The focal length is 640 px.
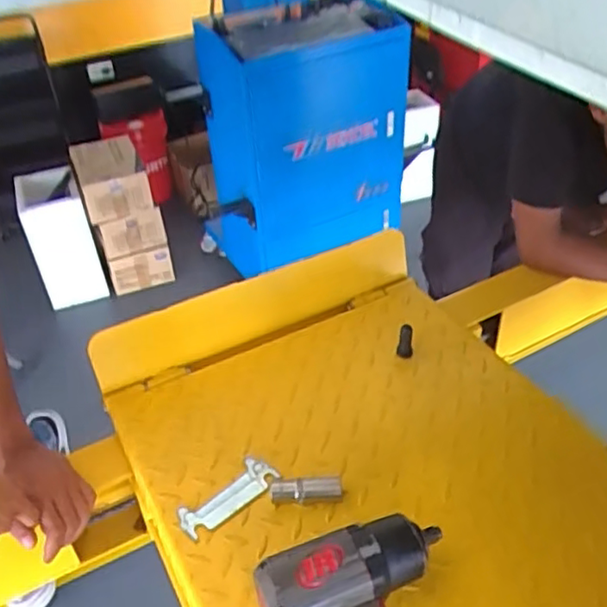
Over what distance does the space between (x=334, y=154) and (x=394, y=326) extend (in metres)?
1.41

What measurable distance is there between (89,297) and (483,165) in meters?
1.52

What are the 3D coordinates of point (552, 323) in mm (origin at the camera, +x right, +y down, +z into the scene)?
(447, 36, 1145)

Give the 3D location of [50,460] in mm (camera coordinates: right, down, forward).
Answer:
(-308, 191, 775)

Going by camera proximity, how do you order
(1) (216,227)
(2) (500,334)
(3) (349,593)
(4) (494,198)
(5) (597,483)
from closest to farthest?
(3) (349,593) < (5) (597,483) < (2) (500,334) < (4) (494,198) < (1) (216,227)

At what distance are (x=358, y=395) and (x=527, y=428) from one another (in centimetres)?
21.0

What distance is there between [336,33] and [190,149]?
0.76 m

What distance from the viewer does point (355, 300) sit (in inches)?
38.70

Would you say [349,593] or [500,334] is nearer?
[349,593]

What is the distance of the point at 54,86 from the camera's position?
2457 mm

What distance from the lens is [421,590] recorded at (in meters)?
0.62

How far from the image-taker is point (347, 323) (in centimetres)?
95.6

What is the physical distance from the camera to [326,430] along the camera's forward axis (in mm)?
780

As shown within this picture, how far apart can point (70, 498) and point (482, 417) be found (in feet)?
1.65

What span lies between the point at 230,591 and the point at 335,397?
0.918ft

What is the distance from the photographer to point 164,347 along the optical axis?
877 mm

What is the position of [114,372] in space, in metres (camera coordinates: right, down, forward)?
(-0.251, 0.091, 0.847)

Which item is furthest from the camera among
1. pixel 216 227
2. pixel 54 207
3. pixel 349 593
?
pixel 216 227

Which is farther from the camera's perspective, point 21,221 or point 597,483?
point 21,221

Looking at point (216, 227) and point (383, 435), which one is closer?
point (383, 435)

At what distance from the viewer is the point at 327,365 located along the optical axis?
889 mm

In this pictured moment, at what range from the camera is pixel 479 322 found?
3.417 ft

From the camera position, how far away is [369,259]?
1.00 m
